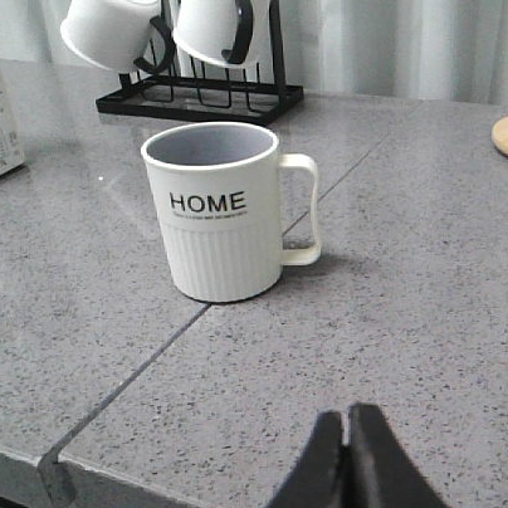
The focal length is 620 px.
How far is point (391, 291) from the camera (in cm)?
41.7
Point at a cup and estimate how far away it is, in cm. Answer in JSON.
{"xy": [213, 172], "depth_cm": 35.2}
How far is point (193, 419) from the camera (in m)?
0.318
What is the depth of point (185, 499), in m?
0.277
